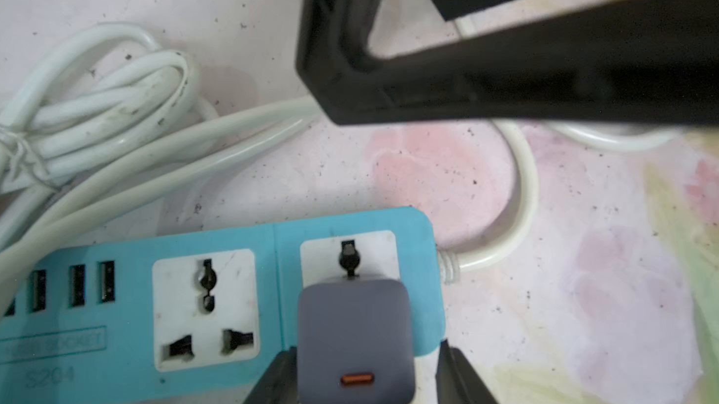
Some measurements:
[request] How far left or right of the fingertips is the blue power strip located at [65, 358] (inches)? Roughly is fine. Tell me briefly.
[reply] 4 inches left, more or less.
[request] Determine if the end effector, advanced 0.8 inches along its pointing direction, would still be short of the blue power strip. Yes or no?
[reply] No
